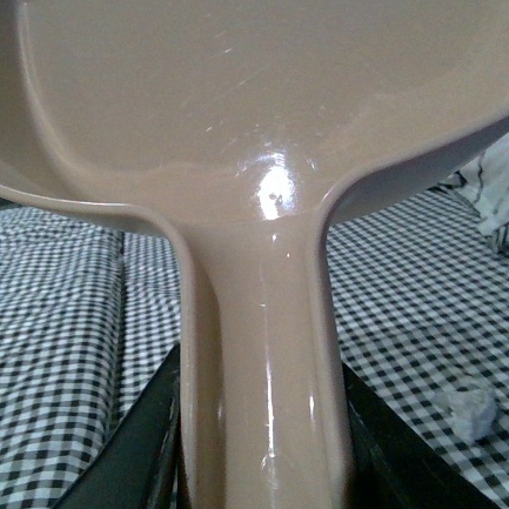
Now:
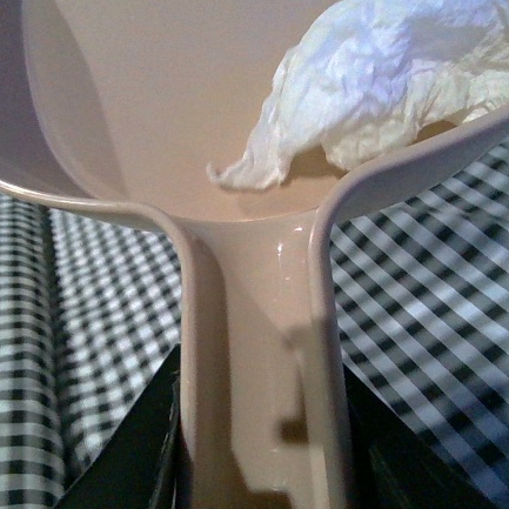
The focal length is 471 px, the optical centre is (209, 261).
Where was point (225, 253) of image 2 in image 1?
moved
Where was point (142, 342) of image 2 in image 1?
hidden
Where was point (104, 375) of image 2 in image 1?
hidden
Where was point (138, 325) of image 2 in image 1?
hidden
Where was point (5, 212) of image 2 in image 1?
[99, 305]
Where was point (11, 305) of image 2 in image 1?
[92, 377]
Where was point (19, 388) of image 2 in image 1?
[89, 438]
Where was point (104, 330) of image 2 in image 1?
hidden
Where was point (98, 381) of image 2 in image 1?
hidden
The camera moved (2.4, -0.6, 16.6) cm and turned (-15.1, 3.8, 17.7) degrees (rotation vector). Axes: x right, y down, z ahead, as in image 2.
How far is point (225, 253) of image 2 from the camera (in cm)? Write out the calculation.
Same point in image 1: it moved, so can't triangulate
Estimated depth ≈ 10.2 cm
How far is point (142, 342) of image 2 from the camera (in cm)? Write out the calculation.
Same point in image 1: hidden, so can't triangulate
Estimated depth ≈ 40.2 cm
